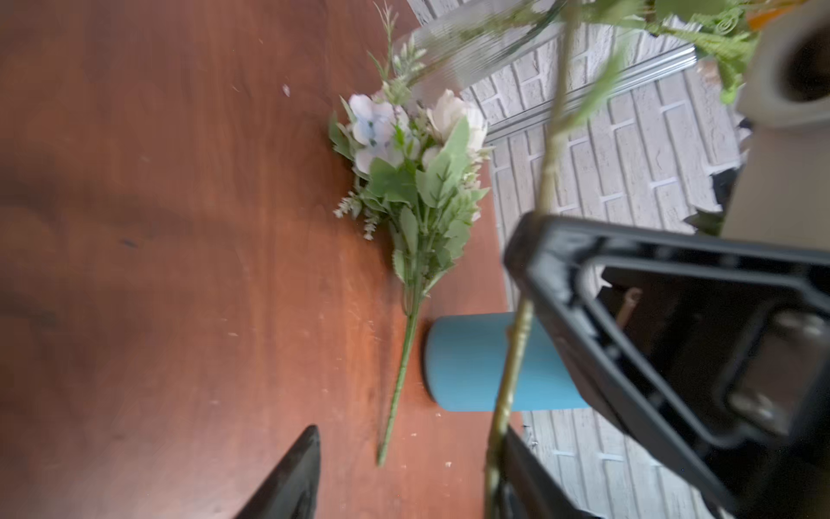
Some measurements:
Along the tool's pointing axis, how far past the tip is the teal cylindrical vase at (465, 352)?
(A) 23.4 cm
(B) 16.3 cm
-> (B)
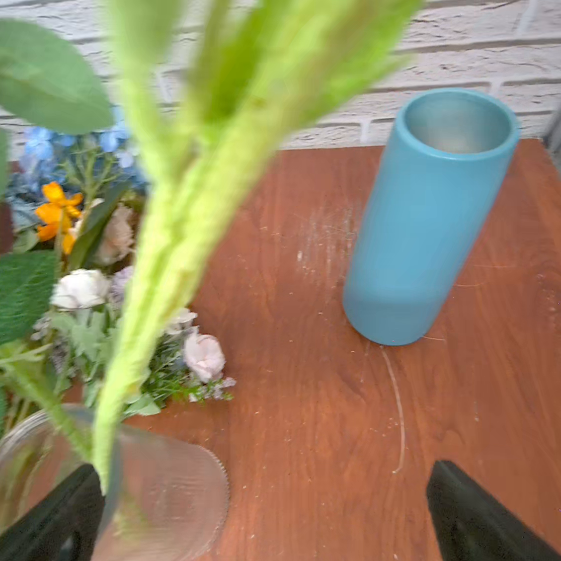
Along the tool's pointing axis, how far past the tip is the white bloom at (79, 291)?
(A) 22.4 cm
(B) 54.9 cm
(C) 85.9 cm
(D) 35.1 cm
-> (A)
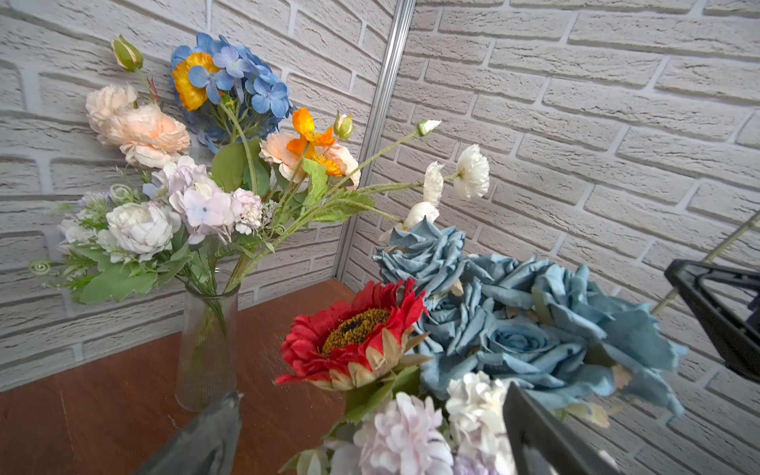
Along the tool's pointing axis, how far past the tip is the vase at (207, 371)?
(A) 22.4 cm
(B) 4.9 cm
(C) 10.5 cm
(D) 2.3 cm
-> (A)
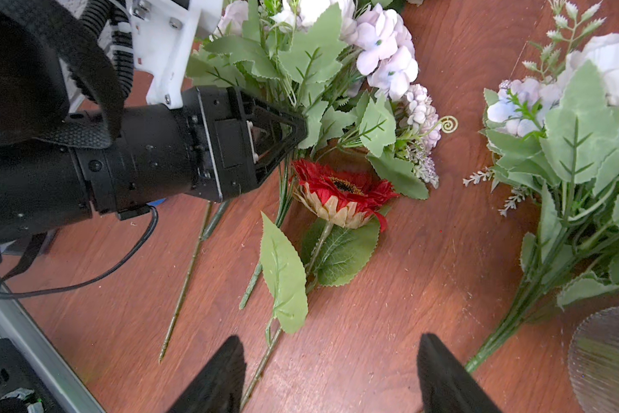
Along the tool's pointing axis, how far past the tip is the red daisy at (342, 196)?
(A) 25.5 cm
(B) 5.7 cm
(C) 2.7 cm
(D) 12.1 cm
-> (D)
